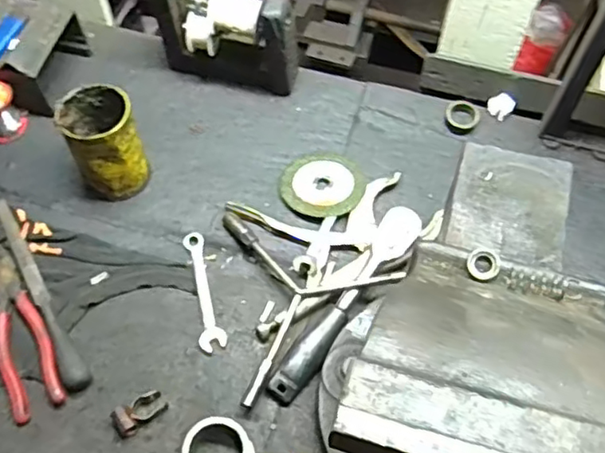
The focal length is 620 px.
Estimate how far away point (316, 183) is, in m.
0.728
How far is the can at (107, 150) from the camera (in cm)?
69.1
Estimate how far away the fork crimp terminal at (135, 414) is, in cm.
59.7
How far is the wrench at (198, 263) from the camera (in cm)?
66.8
